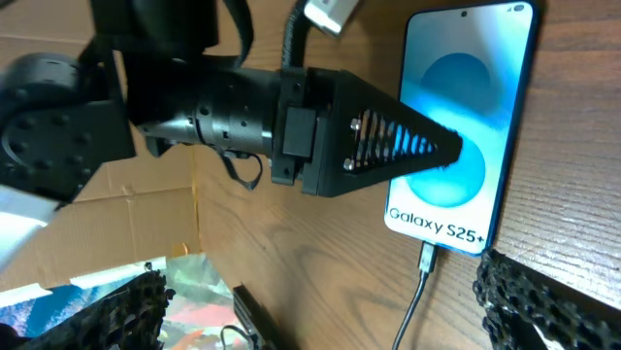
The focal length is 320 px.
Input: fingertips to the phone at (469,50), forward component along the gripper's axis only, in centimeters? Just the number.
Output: 14.0
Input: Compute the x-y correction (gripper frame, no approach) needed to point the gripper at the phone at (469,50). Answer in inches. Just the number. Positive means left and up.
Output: [-4.0, 2.4]
